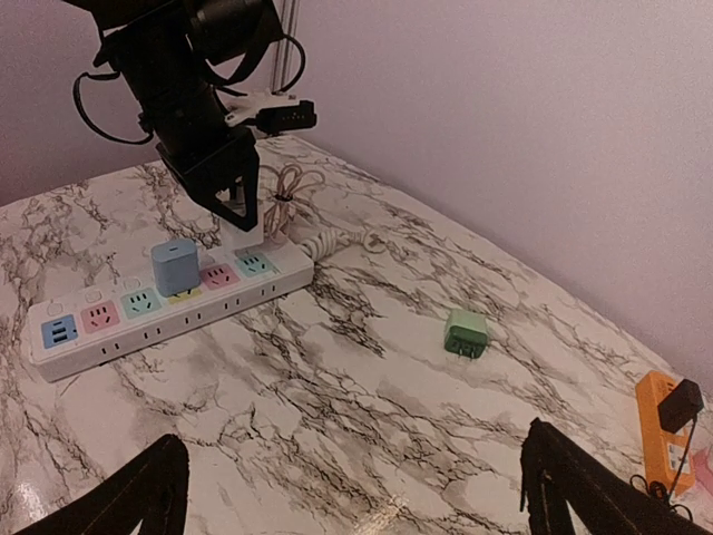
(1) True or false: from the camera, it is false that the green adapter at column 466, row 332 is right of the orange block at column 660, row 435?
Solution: True.
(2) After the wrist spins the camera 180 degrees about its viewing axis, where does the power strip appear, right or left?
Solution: Right.
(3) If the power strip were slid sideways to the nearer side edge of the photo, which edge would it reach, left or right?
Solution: Left.
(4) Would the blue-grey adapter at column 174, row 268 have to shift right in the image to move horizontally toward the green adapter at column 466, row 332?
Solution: Yes.
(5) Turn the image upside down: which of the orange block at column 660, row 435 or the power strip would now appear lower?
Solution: The power strip.
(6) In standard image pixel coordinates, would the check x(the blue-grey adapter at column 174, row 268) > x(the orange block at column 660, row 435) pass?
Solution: No.
